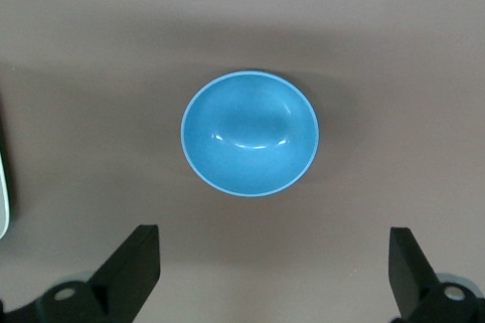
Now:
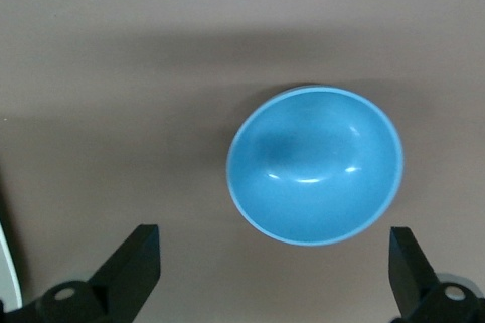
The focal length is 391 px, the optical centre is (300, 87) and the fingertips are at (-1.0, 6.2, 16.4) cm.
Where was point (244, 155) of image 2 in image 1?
[196, 117]
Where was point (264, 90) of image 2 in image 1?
[220, 70]
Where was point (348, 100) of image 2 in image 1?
[284, 87]
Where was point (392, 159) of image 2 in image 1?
[312, 138]
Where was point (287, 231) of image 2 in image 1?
[223, 183]
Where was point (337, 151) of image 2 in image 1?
[273, 126]
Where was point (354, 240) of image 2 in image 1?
[276, 197]
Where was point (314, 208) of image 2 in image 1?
[247, 168]
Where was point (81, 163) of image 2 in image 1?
[70, 110]
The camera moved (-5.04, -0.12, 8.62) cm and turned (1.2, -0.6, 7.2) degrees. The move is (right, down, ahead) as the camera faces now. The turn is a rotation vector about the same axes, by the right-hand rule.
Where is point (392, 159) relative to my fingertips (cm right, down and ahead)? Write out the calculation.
Same point in image 1: (312, 138)
Lens distortion: small
With the camera's turn undone = (312, 138) rotated by (-1.2, 0.6, -7.2) degrees = (323, 144)
Disparity in x = 323 - 392 = -69 px
Pixels from centre = 323 - 300 = 23 px
Depth = (focal length · move right - pixels from centre · move ahead) / disparity = (391 · (-5.04) - 23 · 8.62) / (-69) = (-1970.64 - 198.26) / (-69) = -2168.9 / (-69) = 31.4 cm
Right of the camera = (x - centre x) · depth / focal length = (392 - 300) · 31.4 / 391 = 7.4 cm
Down from the camera = (y - centre y) · depth / focal length = (159 - 87) · 31.4 / 391 = 5.8 cm
Offset = (right, down, depth) - fingertips = (7.4, 5.8, 31.4) - (-1.0, 6.2, 16.4) = (8.4, -0.4, 15.0) cm
Is that point where the fingertips would close? no
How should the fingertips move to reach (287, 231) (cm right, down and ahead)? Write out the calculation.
Same point in image 1: (223, 183)
Lens distortion: small
With the camera's turn undone = (223, 183) rotated by (-1.2, 0.6, -7.2) degrees = (240, 200)
Disparity in x = 240 - 287 = -47 px
Pixels from centre = 240 - 300 = -60 px
Depth = (focal length · move right - pixels from centre · move ahead) / disparity = (391 · (-5.04) - (-60) · 8.62) / (-47) = (-1970.64 - (-517.2)) / (-47) = -1453.44 / (-47) = 30.9 cm
Right of the camera = (x - centre x) · depth / focal length = (287 - 300) · 30.9 / 391 = -1.0 cm
Down from the camera = (y - centre y) · depth / focal length = (231 - 87) · 30.9 / 391 = 11.4 cm
Offset = (right, down, depth) - fingertips = (-1.0, 11.4, 30.9) - (-1.0, 6.2, 16.4) = (0.0, 5.2, 14.5) cm
Is that point where the fingertips would close? no
